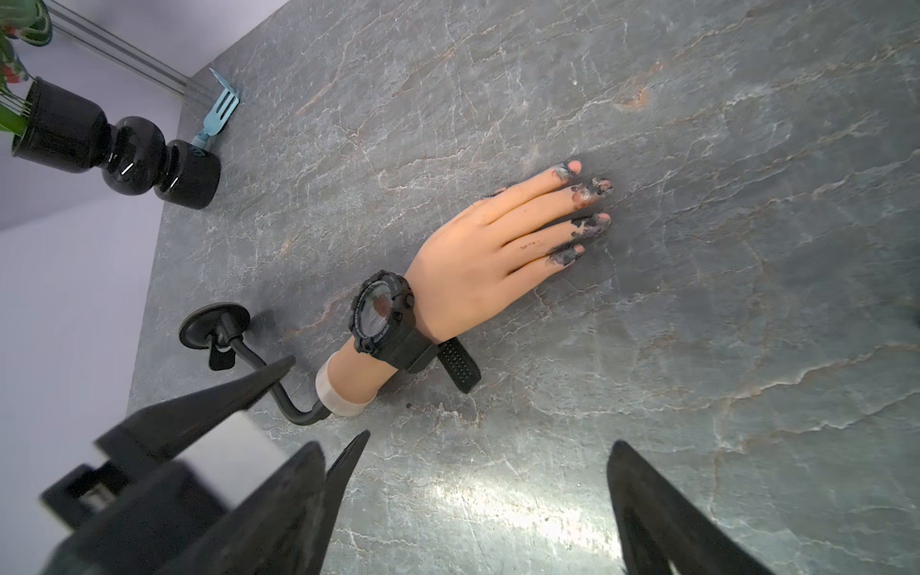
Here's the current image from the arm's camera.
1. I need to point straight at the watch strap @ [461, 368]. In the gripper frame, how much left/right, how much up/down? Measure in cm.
left 0.2cm / down 7.2cm
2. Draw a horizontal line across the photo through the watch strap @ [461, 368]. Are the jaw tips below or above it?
below
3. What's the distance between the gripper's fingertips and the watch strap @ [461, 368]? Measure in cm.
around 14.2cm
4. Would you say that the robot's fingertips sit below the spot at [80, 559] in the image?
no
